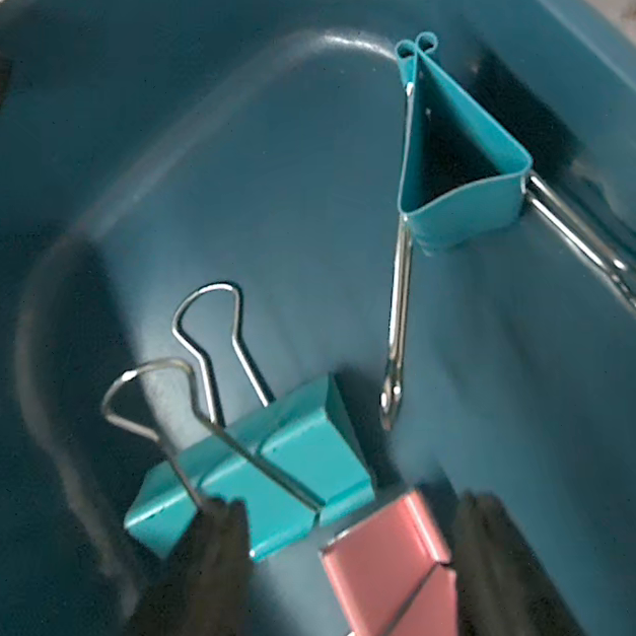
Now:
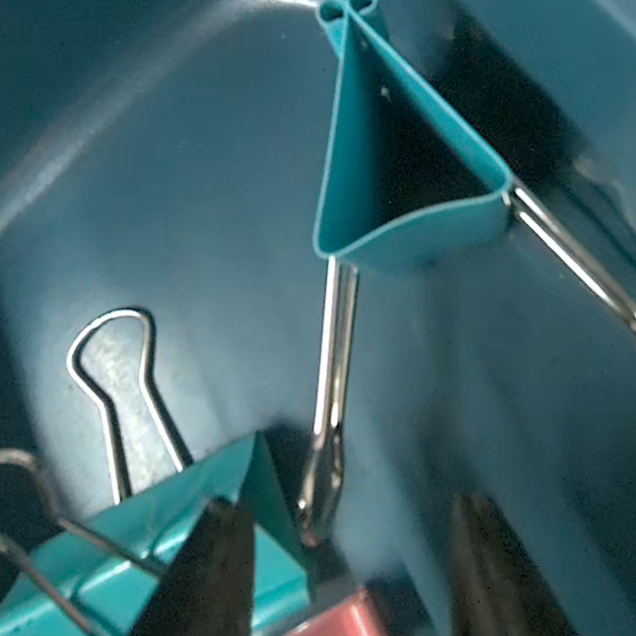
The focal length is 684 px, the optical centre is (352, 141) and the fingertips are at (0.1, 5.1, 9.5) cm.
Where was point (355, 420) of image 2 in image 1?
[410, 356]
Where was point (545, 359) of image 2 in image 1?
[546, 308]
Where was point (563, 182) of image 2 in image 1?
[561, 179]
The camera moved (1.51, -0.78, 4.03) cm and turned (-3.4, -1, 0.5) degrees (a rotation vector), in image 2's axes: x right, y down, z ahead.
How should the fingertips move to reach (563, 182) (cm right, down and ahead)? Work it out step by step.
Match in image 1: (561, 179)
Lens distortion: small
Corrected for the turn = (561, 179) rotated by (3.4, 1, -0.5) degrees = (574, 137)
Disparity in y = 137 - 182 = -45 px
Pixels from centre = 137 - 141 = -4 px
Depth = (focal length × move down - pixels from centre × move ahead) / disparity = (684 × (-0.78) - (-4) × 4.03) / (-45) = (-533.52 - (-16.12)) / (-45) = -517.4 / (-45) = 11.5 cm
Right of the camera = (x - centre x) × depth / focal length = (563 - 352) × 11.5 / 684 = 3.5 cm
Down from the camera = (y - centre y) × depth / focal length = (182 - 141) × 11.5 / 684 = 0.7 cm
Offset = (right, down, depth) - fingertips = (3.5, 0.7, 11.5) - (0.1, 5.1, 9.5) = (3.4, -4.4, 2.0) cm
Is that point where the fingertips would close? no
